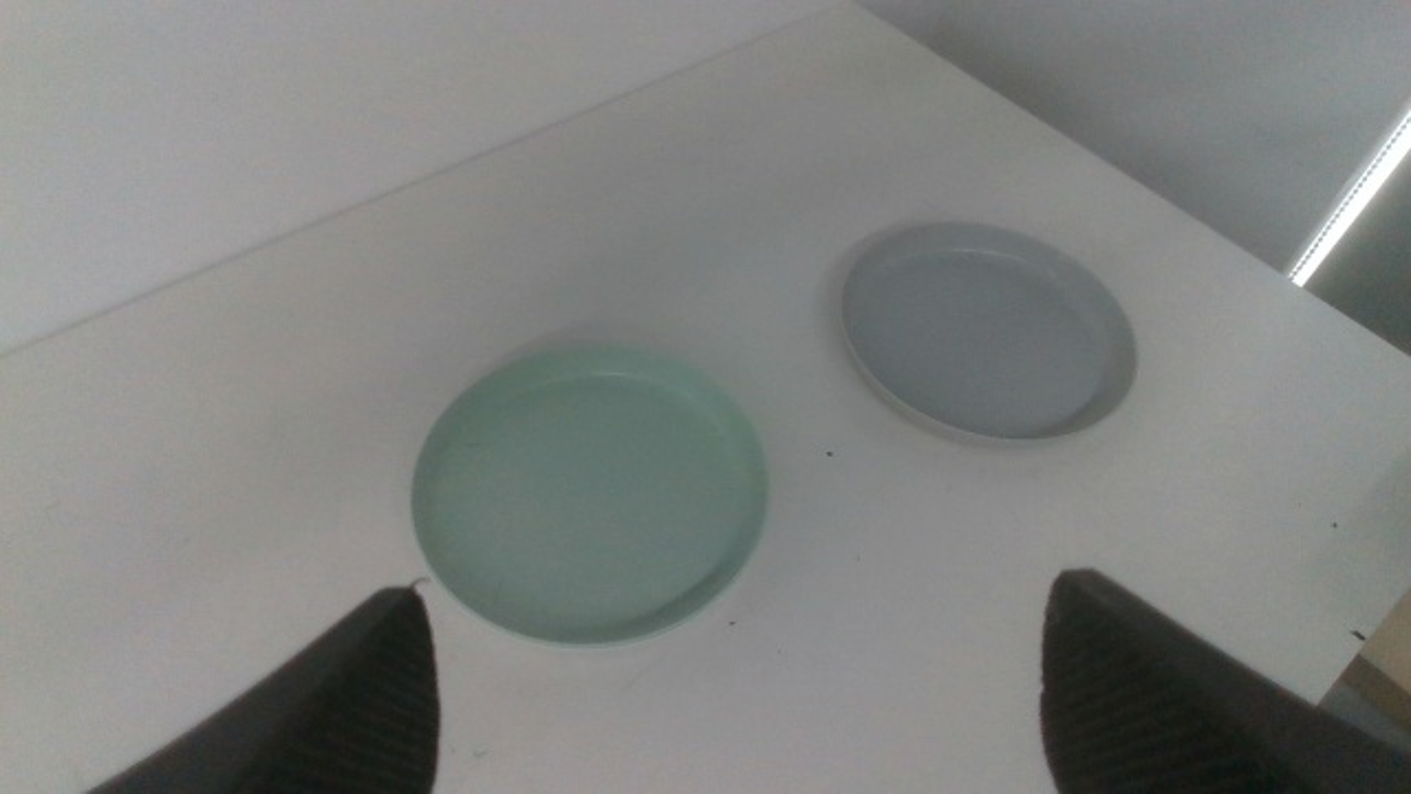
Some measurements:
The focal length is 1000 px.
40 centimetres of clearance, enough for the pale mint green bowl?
Yes.
